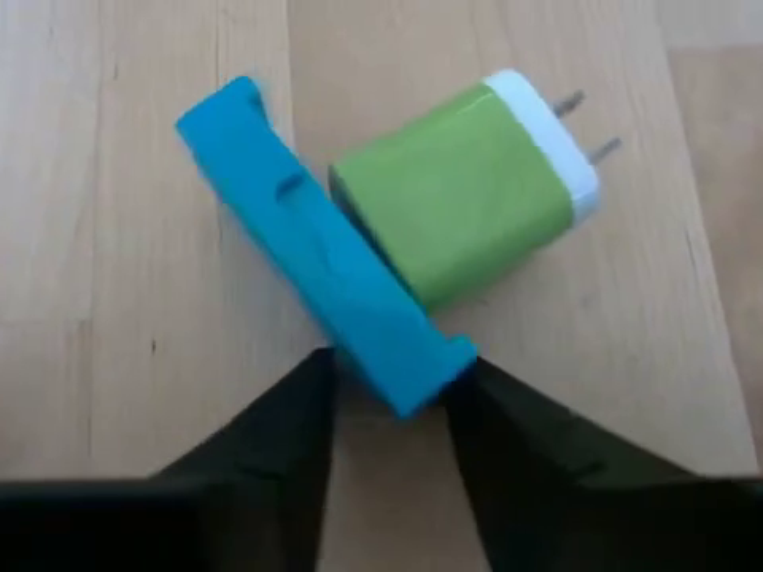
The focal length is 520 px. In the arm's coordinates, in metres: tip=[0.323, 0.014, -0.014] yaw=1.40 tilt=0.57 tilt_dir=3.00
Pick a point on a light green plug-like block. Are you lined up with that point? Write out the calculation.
Light green plug-like block: pixel (466, 188)
Spot straight below the gripper: (398, 371)
Offset right in the image: about 0.009 m
Offset up in the image: about 0.028 m
Image right, in the arm's axes = (cos(yaw), sin(yaw)) = (cos(1.40), sin(1.40)) = (0.170, 0.985)
Image up, in the arm's axes = (-sin(yaw), cos(yaw)) = (-0.985, 0.170)
Move = offset right * image right + offset up * image up = 0.009 * (0.170, 0.985) + 0.028 * (-0.985, 0.170) = (-0.026, 0.014) m
Goal = tip + move = (0.323, 0.014) + (-0.026, 0.014) = (0.297, 0.028) m
Length of the move = sqrt((-0.026)^2 + 0.014^2) = 0.030 m
Lined up (within 0.02 m)? 0.030 >= 0.02, so no
